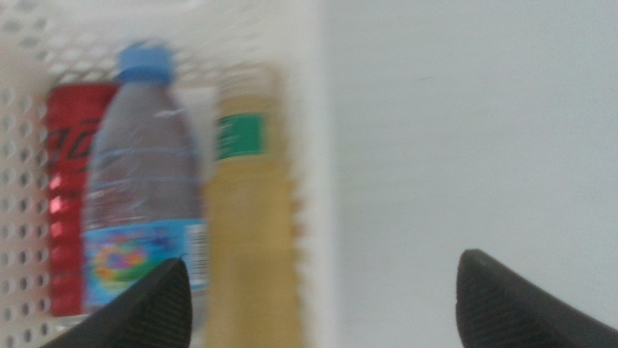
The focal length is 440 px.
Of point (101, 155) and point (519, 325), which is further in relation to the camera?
point (101, 155)

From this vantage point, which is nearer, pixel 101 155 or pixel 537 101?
pixel 101 155

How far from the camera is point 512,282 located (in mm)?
96

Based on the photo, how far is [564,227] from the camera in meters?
0.346

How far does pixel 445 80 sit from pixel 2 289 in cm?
33.4

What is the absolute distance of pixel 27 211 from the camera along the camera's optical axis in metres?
0.264

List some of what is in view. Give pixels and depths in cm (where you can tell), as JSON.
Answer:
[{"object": "clear water bottle", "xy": [146, 184]}, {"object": "red can", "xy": [68, 194], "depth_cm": 28.6}, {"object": "yellow tea bottle", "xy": [252, 222], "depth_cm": 26.0}]

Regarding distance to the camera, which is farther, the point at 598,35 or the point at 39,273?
the point at 598,35

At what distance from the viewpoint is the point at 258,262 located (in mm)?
256

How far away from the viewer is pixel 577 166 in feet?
1.161

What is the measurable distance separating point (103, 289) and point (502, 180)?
0.293m

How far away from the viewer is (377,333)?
0.328 meters

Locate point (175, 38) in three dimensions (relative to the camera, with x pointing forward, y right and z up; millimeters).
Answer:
(258, -78, 80)

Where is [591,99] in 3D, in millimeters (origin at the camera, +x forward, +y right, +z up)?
(363, 234, 62)

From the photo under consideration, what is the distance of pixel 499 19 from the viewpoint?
36.8 cm

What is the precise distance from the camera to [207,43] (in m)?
0.270

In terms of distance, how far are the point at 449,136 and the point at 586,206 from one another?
12.2cm

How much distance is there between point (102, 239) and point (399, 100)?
0.781 feet
